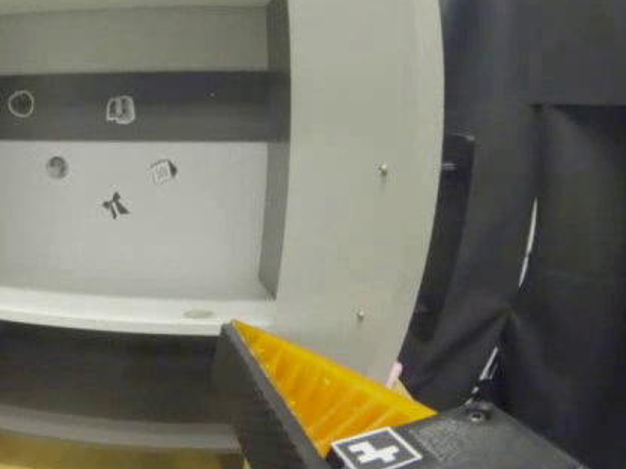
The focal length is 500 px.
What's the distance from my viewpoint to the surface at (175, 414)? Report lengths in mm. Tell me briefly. Looking through the camera, the surface at (175, 414) is about 667 millimetres away.
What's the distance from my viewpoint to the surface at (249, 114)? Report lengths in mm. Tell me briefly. Looking through the camera, the surface at (249, 114) is about 768 millimetres away.
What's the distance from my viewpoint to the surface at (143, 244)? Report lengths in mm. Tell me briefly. Looking through the camera, the surface at (143, 244) is about 806 millimetres away.
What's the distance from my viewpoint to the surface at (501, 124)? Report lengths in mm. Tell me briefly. Looking through the camera, the surface at (501, 124) is about 1120 millimetres away.
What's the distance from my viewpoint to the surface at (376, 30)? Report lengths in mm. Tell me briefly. Looking through the camera, the surface at (376, 30) is about 262 millimetres away.
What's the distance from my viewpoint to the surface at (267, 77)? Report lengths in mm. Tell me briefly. Looking through the camera, the surface at (267, 77) is about 745 millimetres away.
